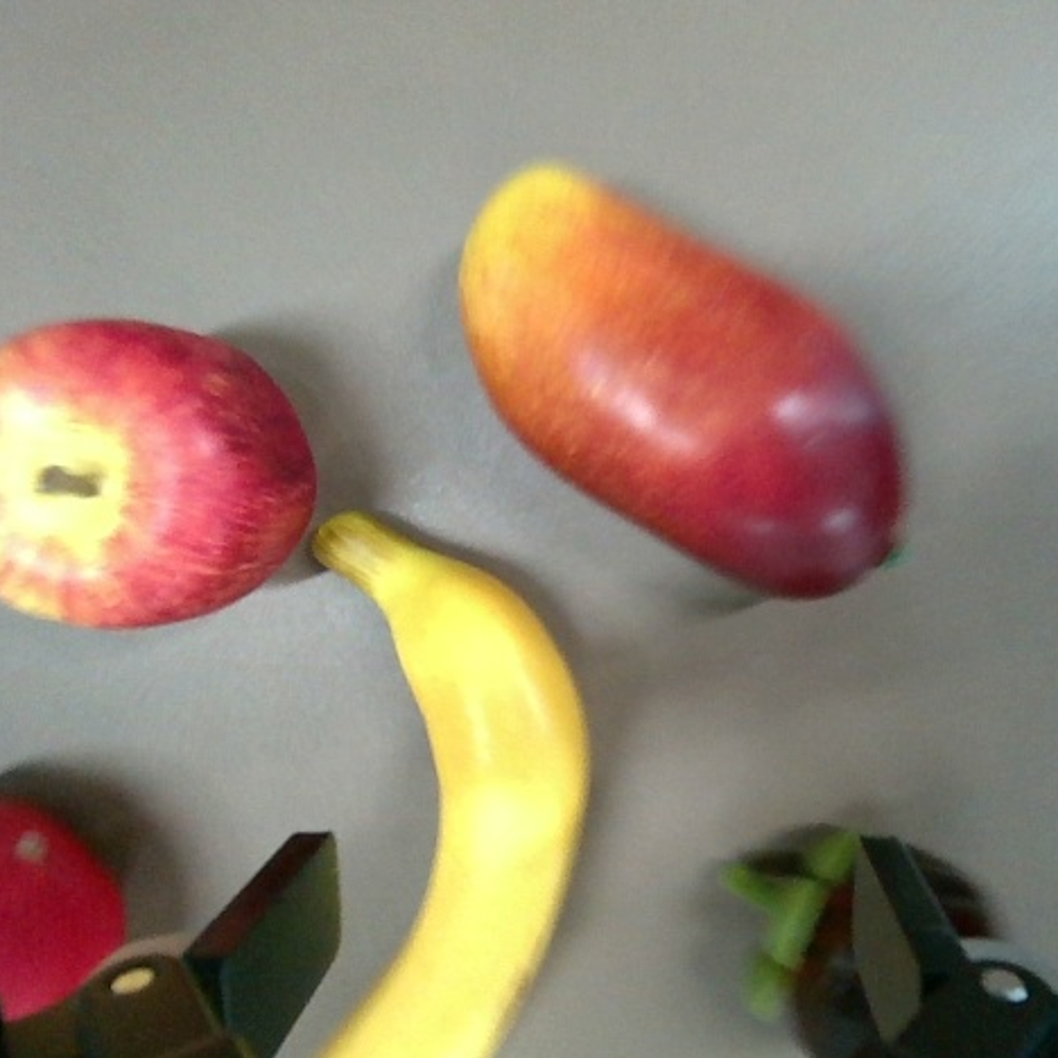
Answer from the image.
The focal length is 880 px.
<question>real length of the mango? Use inches.</question>
<answer>In real life, the mango is about 4.6 inches long.</answer>
<question>Now find how far the banana at (489, 839) is from the mango at (679, 385). Use inches.</question>
<answer>The distance of the mango from the banana is about 4.6 inches.</answer>
<question>Width of the mango please. Use inches.</question>
<answer>The real width of the mango is roughly 2.4 inches.</answer>
<question>How far away does the apple sit from the point where this was shot? Use inches.</question>
<answer>From the viewpoint of this photo, the apple is 7.0 inches away.</answer>
